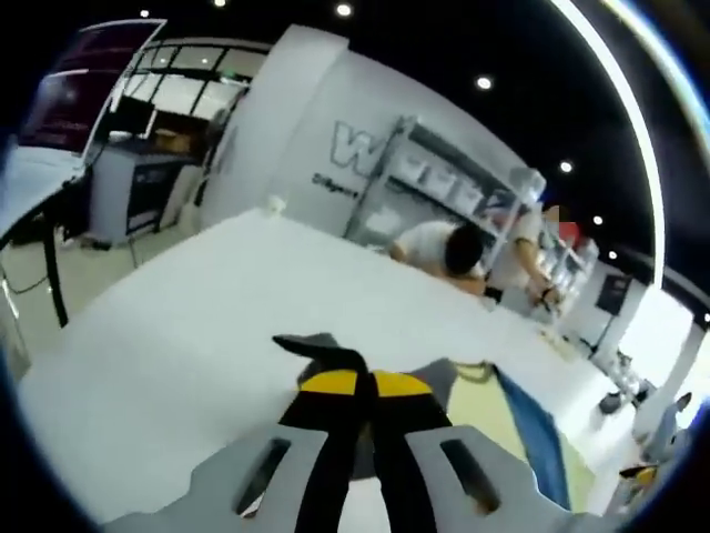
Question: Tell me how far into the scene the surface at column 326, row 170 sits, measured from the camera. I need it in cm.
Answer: ~244.4 cm.

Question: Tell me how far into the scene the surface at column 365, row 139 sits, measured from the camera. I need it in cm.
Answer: ~238.7 cm.

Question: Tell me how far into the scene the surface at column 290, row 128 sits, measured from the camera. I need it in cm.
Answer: ~200.1 cm.

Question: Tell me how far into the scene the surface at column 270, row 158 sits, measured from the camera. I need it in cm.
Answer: ~206.8 cm.

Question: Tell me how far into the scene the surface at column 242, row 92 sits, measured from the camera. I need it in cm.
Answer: ~160.3 cm.

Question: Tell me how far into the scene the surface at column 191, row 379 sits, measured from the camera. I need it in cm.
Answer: ~16.6 cm.

